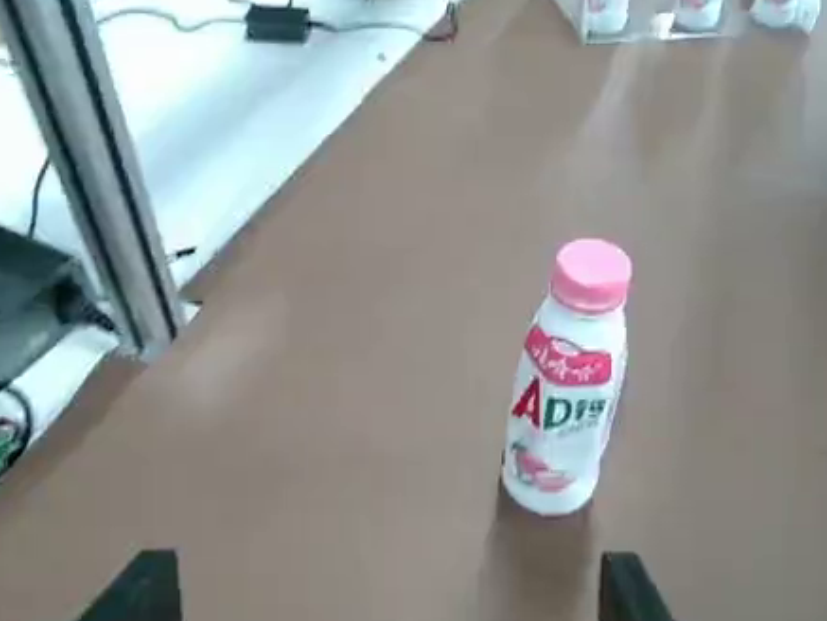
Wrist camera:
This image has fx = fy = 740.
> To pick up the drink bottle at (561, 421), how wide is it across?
61mm
